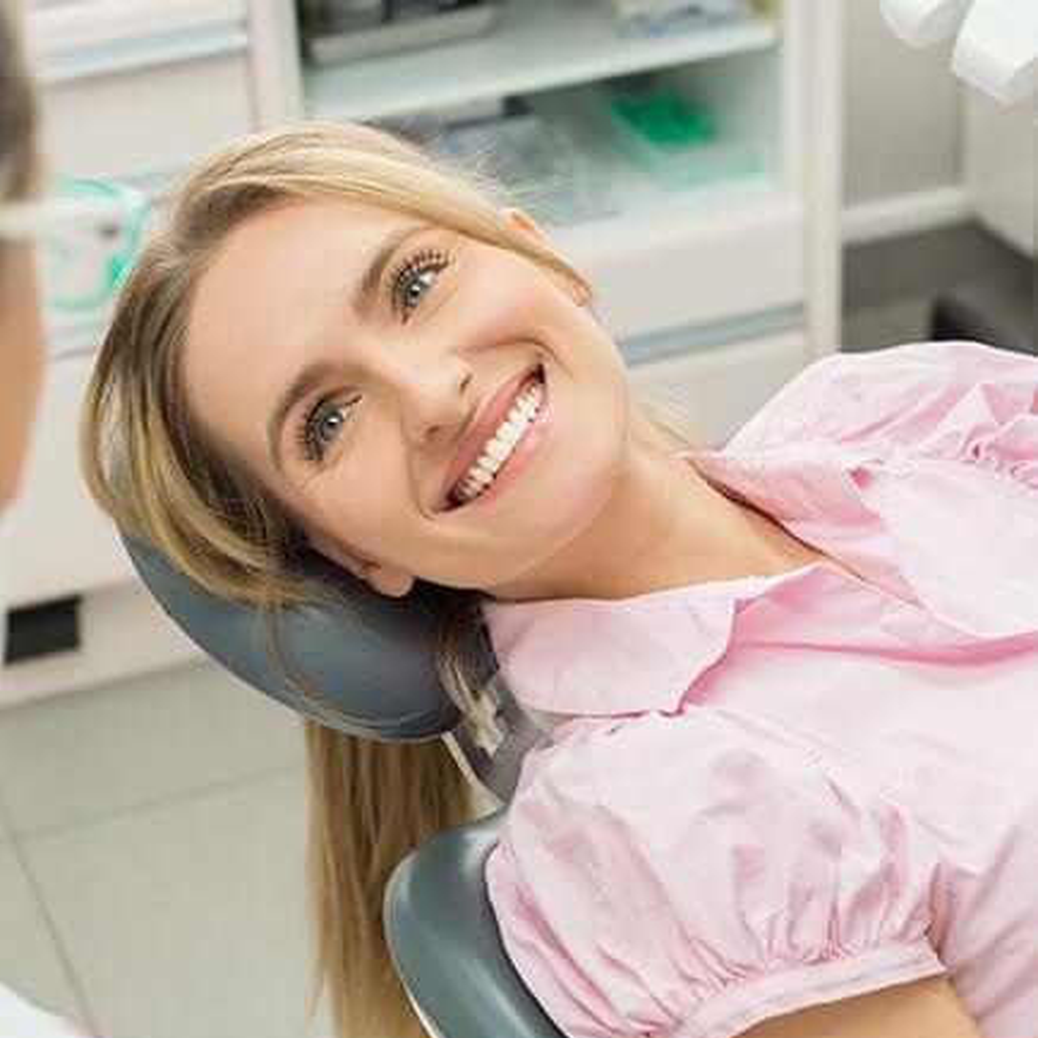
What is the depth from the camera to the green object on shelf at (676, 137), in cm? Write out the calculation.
Opposite edges: (609, 99), (761, 170)
Physical size across the view ≈ 25.5 cm
Size in pixels = sqrt((761 - 609)^2 + (170 - 99)^2) = 168 px
Focal length ≈ 1930 px
Distance from the camera = focal length * physical size / size in pixels = 1930 * 25.5 / 168 = 292.9 cm
